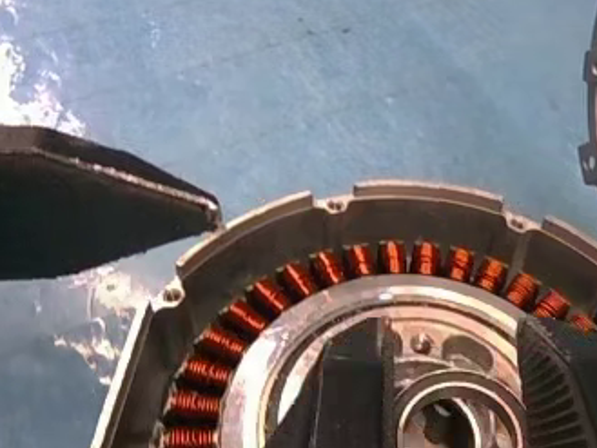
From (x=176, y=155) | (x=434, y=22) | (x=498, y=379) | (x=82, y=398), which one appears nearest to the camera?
(x=498, y=379)

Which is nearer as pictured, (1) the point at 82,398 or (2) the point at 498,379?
(2) the point at 498,379

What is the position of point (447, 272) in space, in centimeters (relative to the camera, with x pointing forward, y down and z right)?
(12.5, 0.9, 2.6)

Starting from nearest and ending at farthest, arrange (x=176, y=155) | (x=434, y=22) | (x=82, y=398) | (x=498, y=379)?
(x=498, y=379), (x=82, y=398), (x=176, y=155), (x=434, y=22)

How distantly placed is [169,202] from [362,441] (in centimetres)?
6.4

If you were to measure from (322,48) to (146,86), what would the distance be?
5.3 cm

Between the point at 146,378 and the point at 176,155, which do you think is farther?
the point at 176,155

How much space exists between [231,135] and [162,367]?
0.088 meters

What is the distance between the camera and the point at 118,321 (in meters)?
0.153

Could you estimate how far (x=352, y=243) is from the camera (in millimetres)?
130

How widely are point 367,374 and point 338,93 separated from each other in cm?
13.5

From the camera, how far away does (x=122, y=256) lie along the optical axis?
4.92 inches

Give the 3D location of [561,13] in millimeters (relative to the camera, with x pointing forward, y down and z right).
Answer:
(233, -70, 88)

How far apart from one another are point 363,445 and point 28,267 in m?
0.076

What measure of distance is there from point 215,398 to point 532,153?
0.117 metres

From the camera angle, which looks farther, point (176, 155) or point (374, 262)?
point (176, 155)

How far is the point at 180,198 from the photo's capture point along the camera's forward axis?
0.123 m

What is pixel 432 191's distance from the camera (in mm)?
130

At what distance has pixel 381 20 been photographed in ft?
0.752

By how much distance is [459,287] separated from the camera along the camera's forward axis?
119 mm

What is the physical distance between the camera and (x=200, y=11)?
0.753 ft

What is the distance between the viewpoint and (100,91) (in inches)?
8.00

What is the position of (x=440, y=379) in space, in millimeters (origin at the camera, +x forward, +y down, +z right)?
(102, 23, 21)
